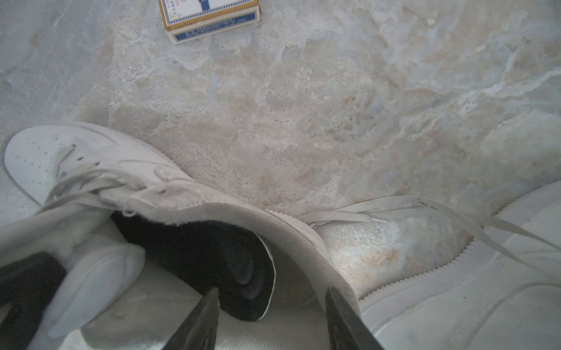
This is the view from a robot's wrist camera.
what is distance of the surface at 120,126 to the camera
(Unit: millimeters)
204 millimeters or so.

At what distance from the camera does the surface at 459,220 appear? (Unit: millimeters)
I'd say 192 millimeters.

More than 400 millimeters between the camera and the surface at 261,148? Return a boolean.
false

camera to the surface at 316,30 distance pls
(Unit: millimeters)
Roughly 194 millimeters from the viewpoint.

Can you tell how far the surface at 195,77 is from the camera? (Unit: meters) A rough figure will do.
I'd say 0.20 meters.

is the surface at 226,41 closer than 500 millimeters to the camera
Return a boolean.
true

